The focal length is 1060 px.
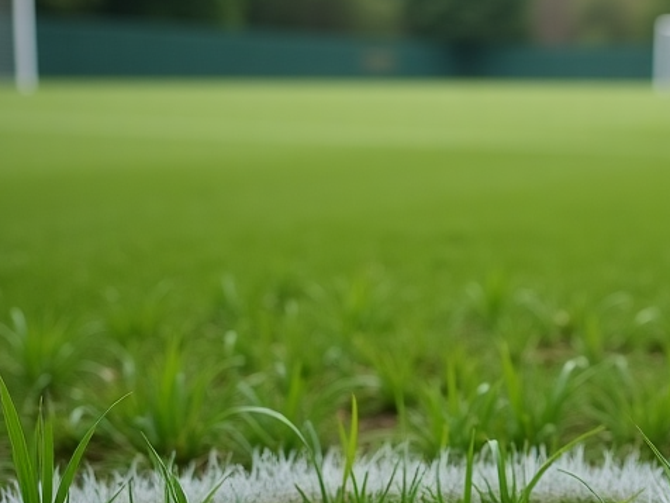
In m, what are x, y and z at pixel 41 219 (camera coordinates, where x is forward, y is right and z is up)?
(5.23, -1.32, 0.13)

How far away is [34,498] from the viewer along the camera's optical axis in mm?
1289

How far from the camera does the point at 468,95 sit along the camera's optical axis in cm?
2429

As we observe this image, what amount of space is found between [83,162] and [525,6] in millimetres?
46642

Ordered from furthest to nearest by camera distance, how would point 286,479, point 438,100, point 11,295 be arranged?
1. point 438,100
2. point 11,295
3. point 286,479

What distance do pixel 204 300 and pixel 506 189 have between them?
348 centimetres

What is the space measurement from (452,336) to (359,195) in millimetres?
3505

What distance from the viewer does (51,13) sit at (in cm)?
3696

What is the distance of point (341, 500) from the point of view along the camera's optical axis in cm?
146

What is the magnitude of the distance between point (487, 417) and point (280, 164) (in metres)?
6.48

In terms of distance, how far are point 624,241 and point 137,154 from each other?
5.31 m

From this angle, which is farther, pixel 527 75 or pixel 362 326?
pixel 527 75

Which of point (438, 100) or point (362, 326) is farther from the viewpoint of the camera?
point (438, 100)

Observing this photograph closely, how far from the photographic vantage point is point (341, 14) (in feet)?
173

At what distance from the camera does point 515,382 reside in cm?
177

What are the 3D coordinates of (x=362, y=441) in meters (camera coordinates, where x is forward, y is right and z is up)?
(1.99, 0.05, -0.36)

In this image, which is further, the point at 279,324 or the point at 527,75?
the point at 527,75

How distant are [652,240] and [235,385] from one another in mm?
2705

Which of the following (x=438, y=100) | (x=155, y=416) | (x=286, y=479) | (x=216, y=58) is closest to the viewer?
(x=286, y=479)

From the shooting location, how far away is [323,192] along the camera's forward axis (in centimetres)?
634

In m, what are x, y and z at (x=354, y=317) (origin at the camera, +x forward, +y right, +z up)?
(2.83, 0.05, -0.18)

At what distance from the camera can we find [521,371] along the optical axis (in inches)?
90.6

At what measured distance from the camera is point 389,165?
8.01m
